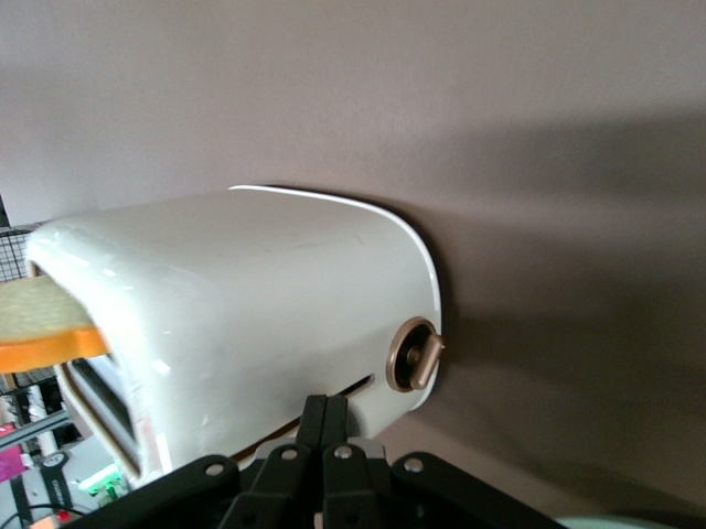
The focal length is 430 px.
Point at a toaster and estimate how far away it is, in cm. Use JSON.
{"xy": [238, 302], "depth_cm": 15.6}
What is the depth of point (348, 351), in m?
0.182
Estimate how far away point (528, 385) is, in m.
0.222
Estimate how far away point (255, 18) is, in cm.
30.3
